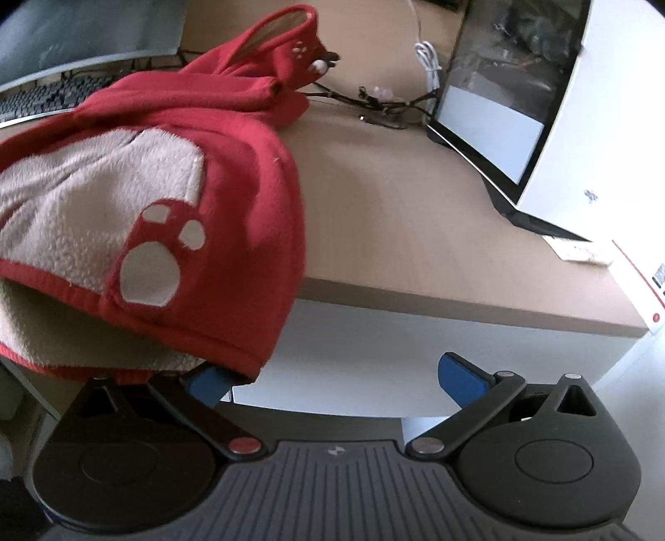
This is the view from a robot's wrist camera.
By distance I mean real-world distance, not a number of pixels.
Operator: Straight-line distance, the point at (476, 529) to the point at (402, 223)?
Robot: Around 229 millimeters
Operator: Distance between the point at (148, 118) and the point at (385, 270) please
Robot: Around 296 millimeters
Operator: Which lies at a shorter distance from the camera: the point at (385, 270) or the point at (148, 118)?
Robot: The point at (385, 270)
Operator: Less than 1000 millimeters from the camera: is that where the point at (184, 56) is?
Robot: Yes
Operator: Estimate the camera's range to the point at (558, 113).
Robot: Around 217 millimeters
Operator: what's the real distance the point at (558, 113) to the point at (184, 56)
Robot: Around 680 millimeters
